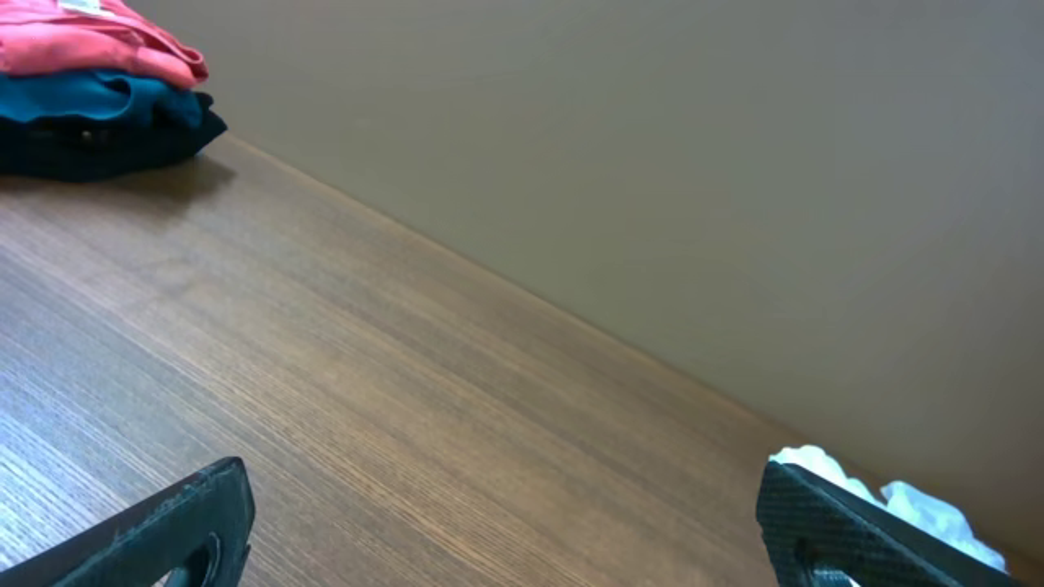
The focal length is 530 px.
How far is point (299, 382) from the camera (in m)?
0.367
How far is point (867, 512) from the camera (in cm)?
7.2
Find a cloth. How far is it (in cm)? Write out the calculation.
Pixel: (95, 95)
Edge pixels: (100, 122), (101, 71)
Apparent size = sqrt((101 - 100)^2 + (122 - 71)^2) = 51 px
Actual size ≈ 4.6 cm
Depth = focal length * actual size / apparent size = 530 * 4.6 / 51 = 47.8 cm
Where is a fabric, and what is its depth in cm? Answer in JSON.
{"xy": [67, 152], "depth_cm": 46.8}
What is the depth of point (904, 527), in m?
0.068
